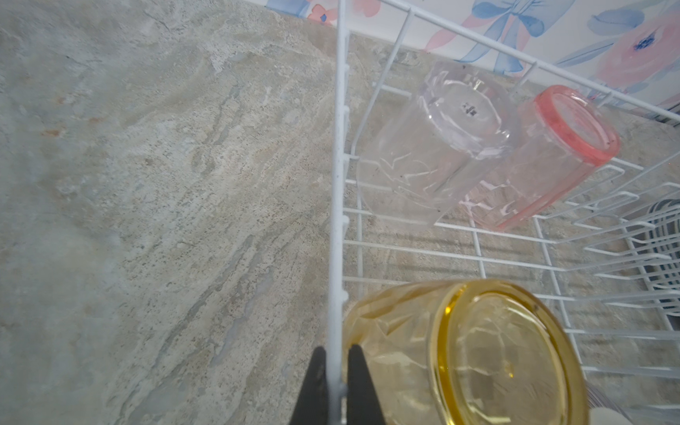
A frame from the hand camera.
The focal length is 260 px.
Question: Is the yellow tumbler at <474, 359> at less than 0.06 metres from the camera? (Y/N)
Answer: N

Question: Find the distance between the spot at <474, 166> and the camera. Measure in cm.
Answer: 15.2

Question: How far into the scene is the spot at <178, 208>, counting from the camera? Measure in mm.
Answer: 191

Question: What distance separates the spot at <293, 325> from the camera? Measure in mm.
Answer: 186

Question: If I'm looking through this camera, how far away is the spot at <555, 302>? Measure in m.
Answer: 0.271

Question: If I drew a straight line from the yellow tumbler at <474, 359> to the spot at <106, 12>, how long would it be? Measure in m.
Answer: 0.370

